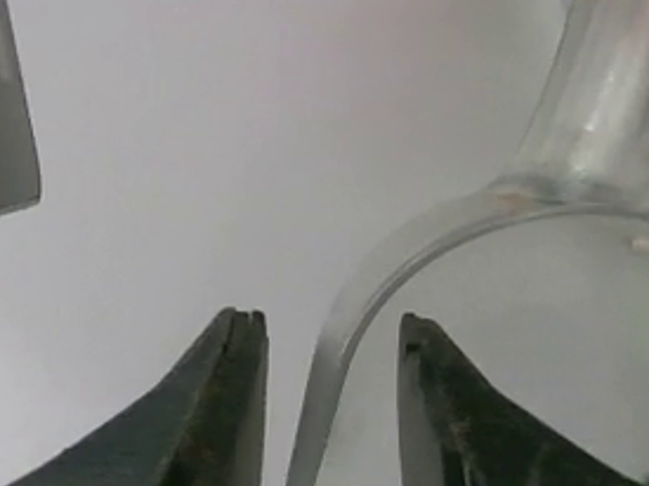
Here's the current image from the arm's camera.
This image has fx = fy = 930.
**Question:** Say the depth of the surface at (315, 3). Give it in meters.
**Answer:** 0.686 meters.

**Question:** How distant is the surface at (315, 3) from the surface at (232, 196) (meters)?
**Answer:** 0.163 meters.

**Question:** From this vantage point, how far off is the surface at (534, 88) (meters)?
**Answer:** 0.716 meters.

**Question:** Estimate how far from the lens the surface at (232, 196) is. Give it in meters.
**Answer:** 0.642 meters.

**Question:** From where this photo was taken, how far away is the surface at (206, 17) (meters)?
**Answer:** 0.665 meters.

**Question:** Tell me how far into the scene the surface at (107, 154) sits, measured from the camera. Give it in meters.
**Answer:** 0.627 meters.

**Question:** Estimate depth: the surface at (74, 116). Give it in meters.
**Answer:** 0.627 meters.

